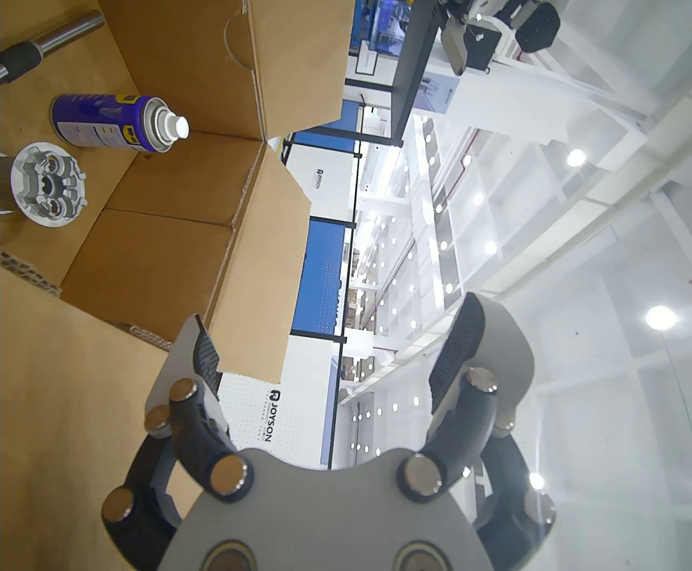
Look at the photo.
1. Of the point at x=231, y=229 and the point at x=165, y=298, which has the smaller depth? Return JSON.
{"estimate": "point at x=165, y=298"}
2. Estimate how far from the lens the point at x=240, y=423 is. Measure in centimeters. Return JSON.
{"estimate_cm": 200.9}
3. In the actual world, the point at x=92, y=204 is how far from the point at x=218, y=244? Measure in centimeters. Return JSON.
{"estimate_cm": 13.7}
4. how far is it the point at x=231, y=229 to the point at x=290, y=113
Measure in centimeters. Return JSON.
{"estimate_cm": 19.0}
5. Okay, the point at x=290, y=113 versus the point at x=218, y=244: which one's closer to the camera? Return JSON.
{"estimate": "point at x=218, y=244"}
6. How far does the point at x=240, y=423 sit from the point at x=165, y=298? Measure in centimeters. Return JSON.
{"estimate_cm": 211.3}
